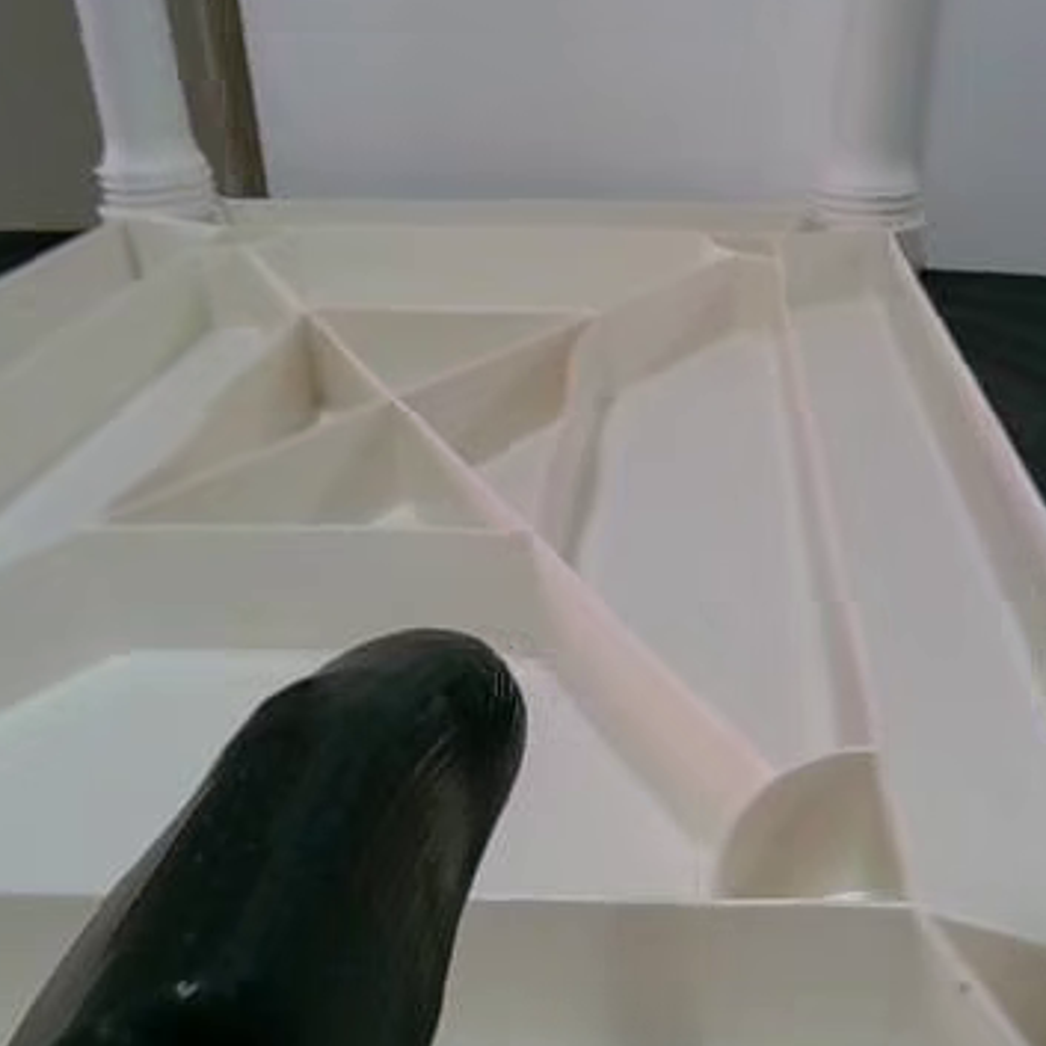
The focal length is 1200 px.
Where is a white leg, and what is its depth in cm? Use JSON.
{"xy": [866, 185], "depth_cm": 53.5}
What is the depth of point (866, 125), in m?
0.526
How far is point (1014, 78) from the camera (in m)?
0.538
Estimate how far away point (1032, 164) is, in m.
0.552
